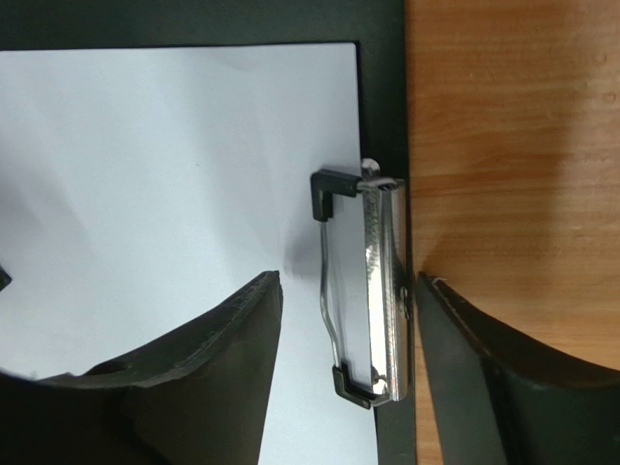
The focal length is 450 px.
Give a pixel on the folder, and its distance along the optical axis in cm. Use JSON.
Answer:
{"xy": [121, 13], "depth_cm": 13.9}

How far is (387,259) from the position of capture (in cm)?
13.6

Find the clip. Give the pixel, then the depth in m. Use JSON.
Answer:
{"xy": [374, 297], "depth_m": 0.144}

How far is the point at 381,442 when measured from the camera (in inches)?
7.65

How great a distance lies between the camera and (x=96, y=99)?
0.16m

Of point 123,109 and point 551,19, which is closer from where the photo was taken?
point 551,19

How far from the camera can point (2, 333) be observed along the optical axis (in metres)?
0.26

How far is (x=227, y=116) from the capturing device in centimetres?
14.2

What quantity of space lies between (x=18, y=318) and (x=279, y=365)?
146 mm

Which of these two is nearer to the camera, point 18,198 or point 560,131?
point 560,131

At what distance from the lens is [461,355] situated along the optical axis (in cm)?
9.6

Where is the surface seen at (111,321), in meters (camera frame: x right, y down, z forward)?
(-0.090, 0.041, 0.217)

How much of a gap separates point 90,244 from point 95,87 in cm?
6.9

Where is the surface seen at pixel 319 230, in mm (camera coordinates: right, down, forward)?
(4, -1, 149)

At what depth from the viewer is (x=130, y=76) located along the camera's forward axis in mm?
148

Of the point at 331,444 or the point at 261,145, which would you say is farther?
the point at 331,444

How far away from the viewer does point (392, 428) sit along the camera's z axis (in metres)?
0.19

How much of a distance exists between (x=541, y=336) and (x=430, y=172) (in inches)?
2.66

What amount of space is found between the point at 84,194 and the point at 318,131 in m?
0.10
